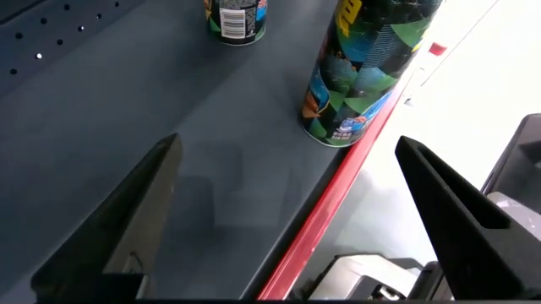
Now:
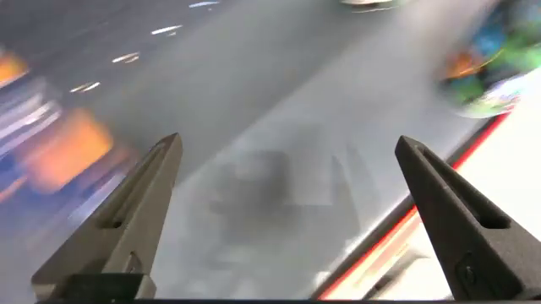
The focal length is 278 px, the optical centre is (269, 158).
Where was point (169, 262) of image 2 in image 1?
out of view
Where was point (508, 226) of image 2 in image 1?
on the gripper
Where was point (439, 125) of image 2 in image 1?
[307, 155]
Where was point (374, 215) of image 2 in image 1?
[259, 260]
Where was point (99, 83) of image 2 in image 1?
out of view
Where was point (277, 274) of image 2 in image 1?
out of view
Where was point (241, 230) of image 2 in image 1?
out of view
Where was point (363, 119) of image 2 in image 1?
[238, 160]
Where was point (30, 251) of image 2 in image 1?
out of view
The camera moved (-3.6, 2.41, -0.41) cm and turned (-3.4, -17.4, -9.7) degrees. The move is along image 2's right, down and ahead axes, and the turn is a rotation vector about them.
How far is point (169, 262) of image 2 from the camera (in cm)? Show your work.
Match in image 1: out of view, so can't triangulate
Depth ≈ 22.1 cm
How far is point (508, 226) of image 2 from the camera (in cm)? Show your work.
Match in image 1: it moves with the camera, so can't triangulate
Depth ≈ 7.9 cm
